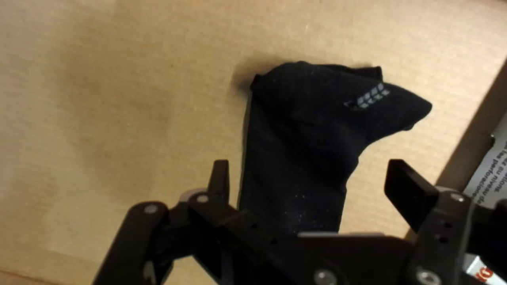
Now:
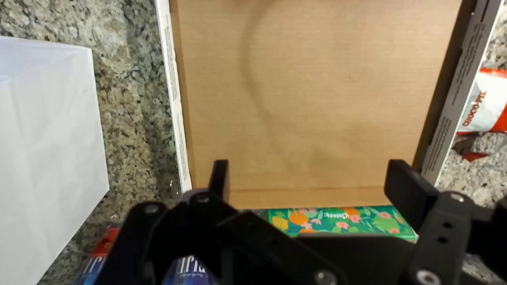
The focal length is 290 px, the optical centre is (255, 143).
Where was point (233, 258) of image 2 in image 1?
on the gripper
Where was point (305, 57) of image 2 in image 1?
[189, 54]
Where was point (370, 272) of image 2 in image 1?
on the gripper
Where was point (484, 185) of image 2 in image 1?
out of view
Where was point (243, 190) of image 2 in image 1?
[37, 274]
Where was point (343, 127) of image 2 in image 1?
hidden
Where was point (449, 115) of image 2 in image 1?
hidden
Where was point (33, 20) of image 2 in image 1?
out of view
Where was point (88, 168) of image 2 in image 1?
out of view
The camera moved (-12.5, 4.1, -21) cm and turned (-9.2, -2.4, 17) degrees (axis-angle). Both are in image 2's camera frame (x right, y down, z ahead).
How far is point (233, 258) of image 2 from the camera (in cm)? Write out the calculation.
Match in image 1: it moves with the camera, so can't triangulate
Depth: about 9.6 cm
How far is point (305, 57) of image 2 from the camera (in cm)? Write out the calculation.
Match in image 1: (189, 54)
Lens distortion: small
Corrected for the turn = (189, 54) rotated by (9.2, 2.4, -17) degrees = (167, 25)
Shift in x = 167 - 305 = -138 px
Pixels from centre = 167 - 255 = -88 px
Depth = (focal length * move right - pixels from centre * move ahead) / shift = (290 * (-12.5) - (-88) * (-21)) / (-138) = (-3625 - 1848) / (-138) = -5473 / (-138) = 39.7 cm
